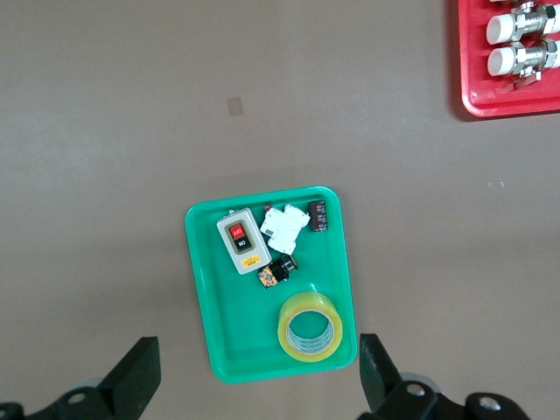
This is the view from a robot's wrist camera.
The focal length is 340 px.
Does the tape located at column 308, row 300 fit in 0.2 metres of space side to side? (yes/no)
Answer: yes
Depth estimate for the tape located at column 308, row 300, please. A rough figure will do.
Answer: roughly 57 centimetres
